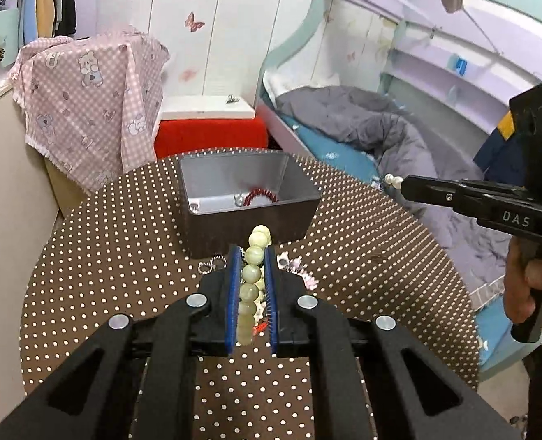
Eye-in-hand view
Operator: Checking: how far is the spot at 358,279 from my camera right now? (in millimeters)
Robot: 284 millimeters
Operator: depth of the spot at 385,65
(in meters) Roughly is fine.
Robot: 1.74 meters
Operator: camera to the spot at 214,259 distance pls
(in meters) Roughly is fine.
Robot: 0.26 meters
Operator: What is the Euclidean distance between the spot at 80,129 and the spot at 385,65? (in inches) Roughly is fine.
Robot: 88 inches
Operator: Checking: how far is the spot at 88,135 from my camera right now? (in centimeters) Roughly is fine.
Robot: 71 centimeters
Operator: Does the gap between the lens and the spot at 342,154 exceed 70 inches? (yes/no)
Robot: no
